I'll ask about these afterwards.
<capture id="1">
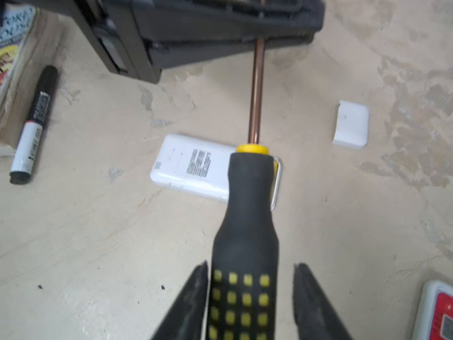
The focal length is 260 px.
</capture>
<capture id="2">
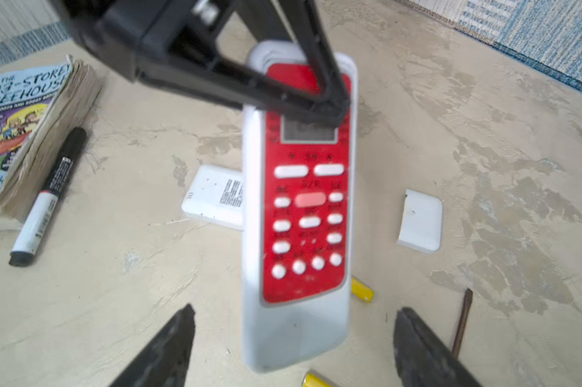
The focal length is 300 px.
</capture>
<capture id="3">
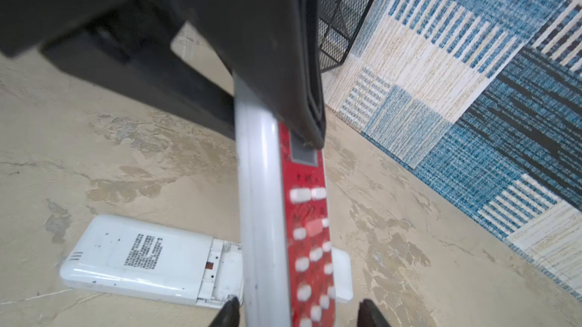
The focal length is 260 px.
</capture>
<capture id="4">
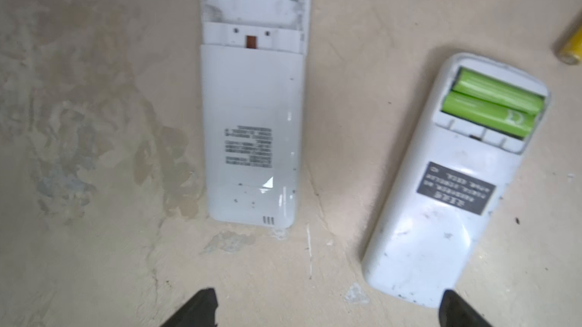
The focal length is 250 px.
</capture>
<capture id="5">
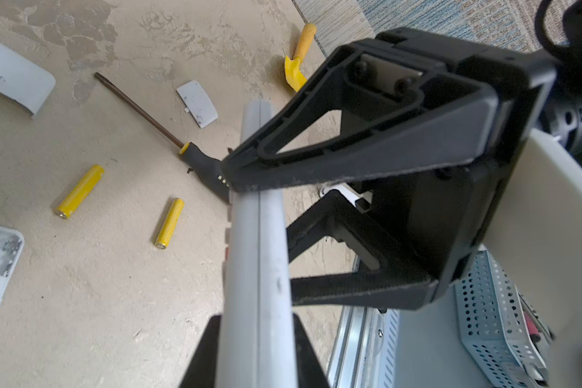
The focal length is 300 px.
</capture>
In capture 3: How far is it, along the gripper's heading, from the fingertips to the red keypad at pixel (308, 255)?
7 mm

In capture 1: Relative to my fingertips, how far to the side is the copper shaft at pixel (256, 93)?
right by 4 mm

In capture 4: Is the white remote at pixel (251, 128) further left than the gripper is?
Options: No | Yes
Yes

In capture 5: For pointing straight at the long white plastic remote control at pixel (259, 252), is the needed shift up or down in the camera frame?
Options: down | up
up

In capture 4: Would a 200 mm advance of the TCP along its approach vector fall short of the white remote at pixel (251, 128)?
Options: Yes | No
No

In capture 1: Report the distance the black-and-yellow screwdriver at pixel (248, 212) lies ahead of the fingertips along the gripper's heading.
9 mm

